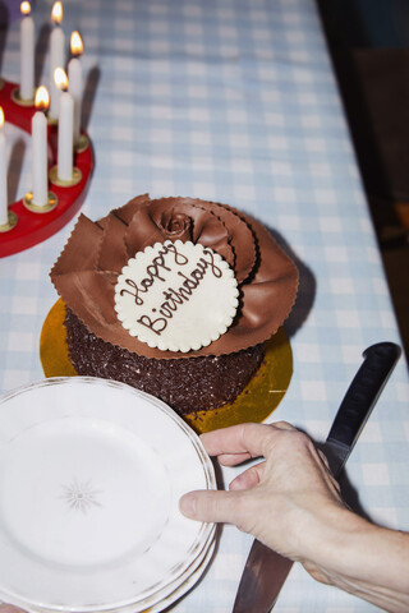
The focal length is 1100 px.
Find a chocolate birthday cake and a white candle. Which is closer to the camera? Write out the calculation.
Chocolate birthday cake: at (173, 298), depth ≈ 89.2 cm
White candle: at (40, 150), depth ≈ 100.2 cm
Compare the depths: 89.2 < 100.2
Closer to the camera: chocolate birthday cake
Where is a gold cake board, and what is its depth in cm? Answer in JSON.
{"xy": [201, 422], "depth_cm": 93.5}
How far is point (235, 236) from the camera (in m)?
0.92
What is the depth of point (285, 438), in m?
0.86
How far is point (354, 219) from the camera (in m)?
1.15
